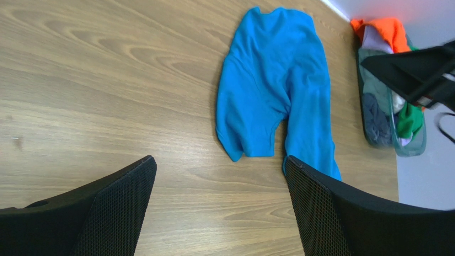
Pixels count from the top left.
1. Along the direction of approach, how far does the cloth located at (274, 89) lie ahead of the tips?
Approximately 0.242 m.
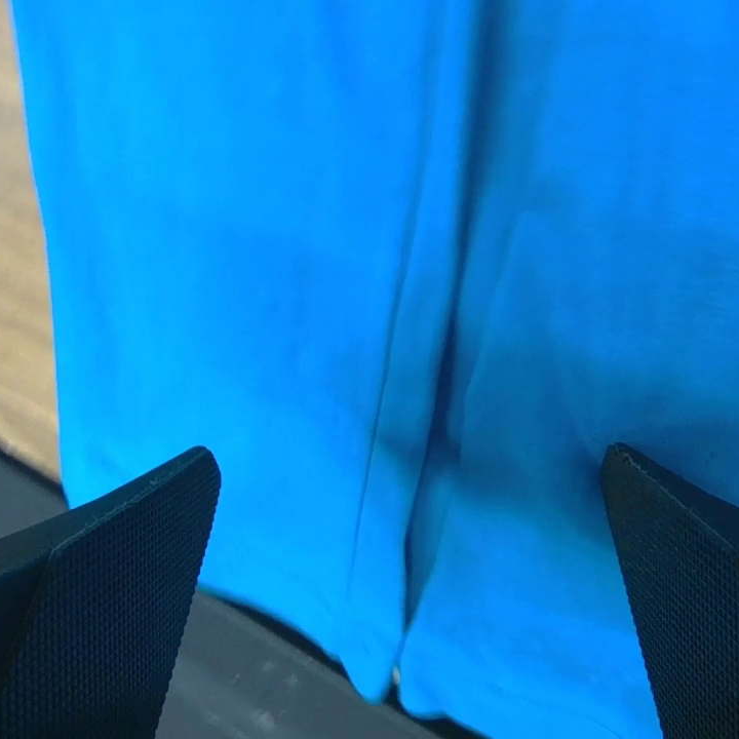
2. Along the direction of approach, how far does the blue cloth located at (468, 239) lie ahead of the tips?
Approximately 0.034 m.
